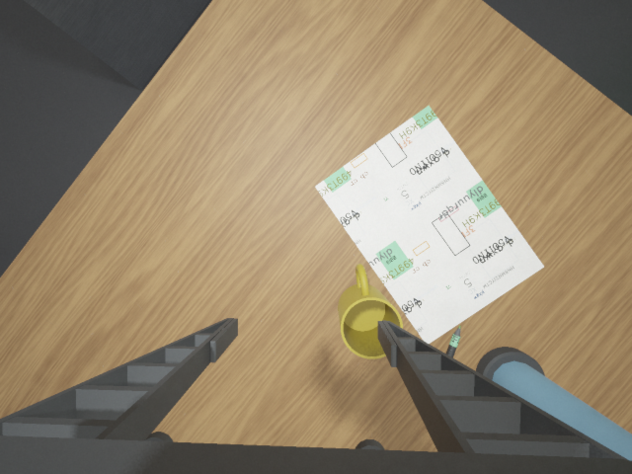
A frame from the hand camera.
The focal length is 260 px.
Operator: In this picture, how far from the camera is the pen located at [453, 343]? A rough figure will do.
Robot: 39 cm
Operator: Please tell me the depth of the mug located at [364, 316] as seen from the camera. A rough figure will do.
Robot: 40 cm
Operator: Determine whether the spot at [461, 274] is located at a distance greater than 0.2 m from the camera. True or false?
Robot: true
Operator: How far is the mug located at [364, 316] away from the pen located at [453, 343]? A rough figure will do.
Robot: 14 cm
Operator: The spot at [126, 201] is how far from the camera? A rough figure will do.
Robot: 42 cm
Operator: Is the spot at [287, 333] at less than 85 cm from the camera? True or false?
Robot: true
